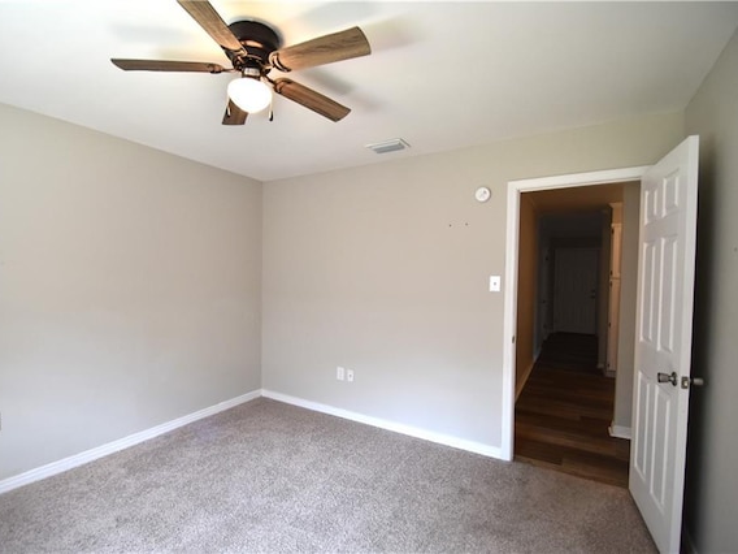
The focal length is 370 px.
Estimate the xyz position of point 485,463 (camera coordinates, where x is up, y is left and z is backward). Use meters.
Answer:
(-1.37, -0.85, -2.73)

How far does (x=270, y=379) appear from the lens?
13.1ft

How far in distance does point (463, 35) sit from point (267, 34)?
2.68ft

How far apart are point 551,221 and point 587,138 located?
415 cm

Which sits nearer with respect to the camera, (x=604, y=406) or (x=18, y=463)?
(x=18, y=463)

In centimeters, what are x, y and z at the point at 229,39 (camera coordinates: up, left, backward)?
(88, 52, -134)

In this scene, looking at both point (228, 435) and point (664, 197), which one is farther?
point (228, 435)

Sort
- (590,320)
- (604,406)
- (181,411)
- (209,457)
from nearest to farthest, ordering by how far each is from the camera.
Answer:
1. (209,457)
2. (181,411)
3. (604,406)
4. (590,320)

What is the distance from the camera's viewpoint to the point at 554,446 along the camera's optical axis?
9.87 ft

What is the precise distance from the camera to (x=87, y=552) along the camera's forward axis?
1.76 m

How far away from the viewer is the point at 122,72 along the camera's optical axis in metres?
1.82

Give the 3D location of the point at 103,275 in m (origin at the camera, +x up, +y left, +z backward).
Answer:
(0.01, 1.97, -2.64)

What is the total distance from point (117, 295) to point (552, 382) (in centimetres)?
484

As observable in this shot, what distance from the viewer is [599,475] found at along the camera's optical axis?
259 cm

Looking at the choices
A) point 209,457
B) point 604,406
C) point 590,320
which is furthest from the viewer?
point 590,320

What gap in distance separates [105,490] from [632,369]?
405 centimetres

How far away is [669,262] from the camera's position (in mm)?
1877

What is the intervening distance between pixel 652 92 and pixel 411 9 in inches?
60.3

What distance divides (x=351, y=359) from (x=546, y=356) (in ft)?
13.5

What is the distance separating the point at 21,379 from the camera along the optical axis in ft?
7.44

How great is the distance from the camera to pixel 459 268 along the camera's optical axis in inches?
116

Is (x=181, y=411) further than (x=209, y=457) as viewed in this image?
Yes

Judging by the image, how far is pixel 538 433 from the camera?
128 inches
